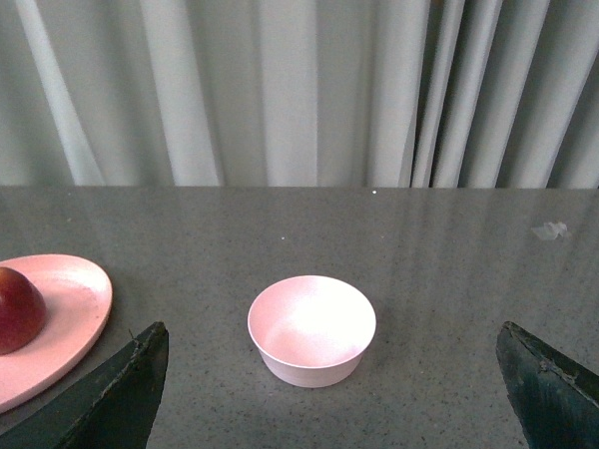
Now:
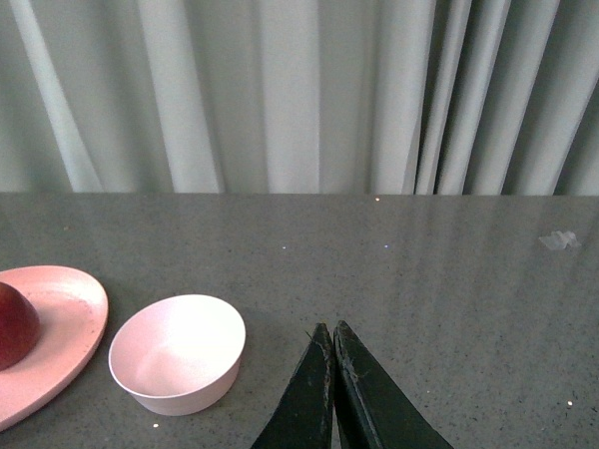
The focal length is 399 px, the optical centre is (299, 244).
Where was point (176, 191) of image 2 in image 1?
[176, 184]
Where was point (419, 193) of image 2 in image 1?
[415, 185]
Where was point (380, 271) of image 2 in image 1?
[376, 261]
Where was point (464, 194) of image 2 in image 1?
[459, 186]
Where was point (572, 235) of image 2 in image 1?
[563, 226]
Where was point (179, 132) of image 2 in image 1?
[179, 126]
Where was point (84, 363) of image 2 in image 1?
[89, 346]
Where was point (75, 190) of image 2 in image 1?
[77, 183]
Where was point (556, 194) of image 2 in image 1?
[549, 186]
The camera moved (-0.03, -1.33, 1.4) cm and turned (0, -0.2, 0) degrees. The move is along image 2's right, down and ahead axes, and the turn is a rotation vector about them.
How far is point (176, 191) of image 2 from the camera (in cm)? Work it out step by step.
Match in image 1: (176, 184)
Lens distortion: small
With the camera's turn undone = (176, 184) rotated by (0, 0.2, 0) degrees = (178, 184)
Shift in y = 184 − 191 = -7 px, too small to triangulate
Depth ≈ 72.8 cm
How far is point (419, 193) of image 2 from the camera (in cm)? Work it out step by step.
Match in image 1: (415, 185)
Lens distortion: small
With the camera's turn undone = (415, 185) rotated by (0, 0.2, 0) degrees = (417, 185)
Shift in y = 185 − 193 = -8 px, too small to triangulate
Depth ≈ 69.6 cm
